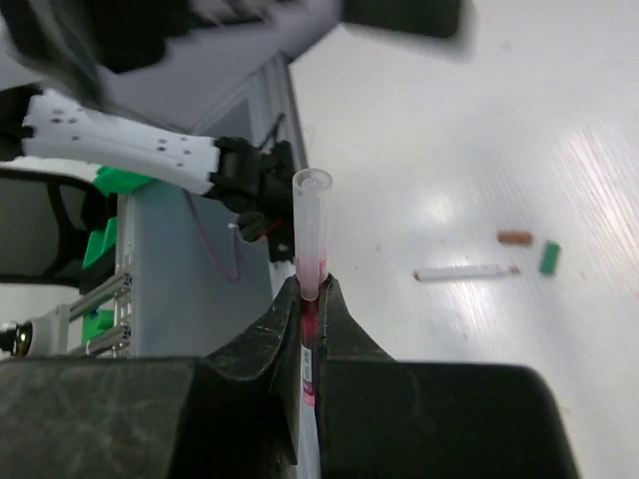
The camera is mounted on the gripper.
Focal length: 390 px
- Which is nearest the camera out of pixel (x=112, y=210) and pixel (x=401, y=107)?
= pixel (x=401, y=107)
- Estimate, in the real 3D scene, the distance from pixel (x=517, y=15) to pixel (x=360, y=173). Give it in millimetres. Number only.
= 265
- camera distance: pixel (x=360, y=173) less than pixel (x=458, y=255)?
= Nope.
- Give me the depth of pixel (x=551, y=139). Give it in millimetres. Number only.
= 406
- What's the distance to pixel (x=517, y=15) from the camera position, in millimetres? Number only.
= 461
